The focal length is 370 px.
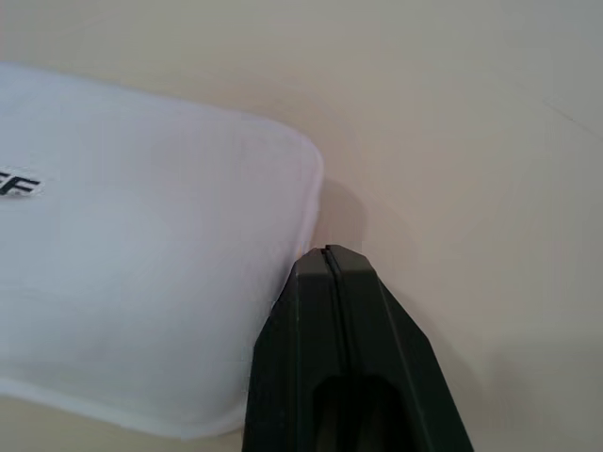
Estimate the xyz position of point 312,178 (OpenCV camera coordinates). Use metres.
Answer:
(0.004, -0.013, 0.104)

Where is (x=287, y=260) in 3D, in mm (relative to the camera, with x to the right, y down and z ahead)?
(-2, 8, 90)

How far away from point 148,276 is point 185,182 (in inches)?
1.08

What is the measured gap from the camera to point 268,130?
11.1 centimetres

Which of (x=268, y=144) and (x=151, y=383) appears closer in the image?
(x=151, y=383)

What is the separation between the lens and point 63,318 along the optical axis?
7.7 cm

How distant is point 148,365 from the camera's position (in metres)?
0.075

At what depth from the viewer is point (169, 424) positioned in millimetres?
74

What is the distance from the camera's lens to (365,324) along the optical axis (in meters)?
0.063

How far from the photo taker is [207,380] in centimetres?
7.5

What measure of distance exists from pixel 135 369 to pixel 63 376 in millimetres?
15

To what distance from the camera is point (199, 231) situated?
89mm

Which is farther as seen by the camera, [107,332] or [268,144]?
[268,144]

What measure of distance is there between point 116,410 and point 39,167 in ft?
0.219

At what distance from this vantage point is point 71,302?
0.078 meters

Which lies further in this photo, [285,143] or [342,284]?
[285,143]

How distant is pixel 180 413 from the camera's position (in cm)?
7.4

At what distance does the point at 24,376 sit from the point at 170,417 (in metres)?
0.031

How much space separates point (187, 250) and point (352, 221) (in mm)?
55

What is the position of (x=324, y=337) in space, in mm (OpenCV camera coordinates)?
(5, 18, 61)

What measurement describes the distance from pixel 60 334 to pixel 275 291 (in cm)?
4.5
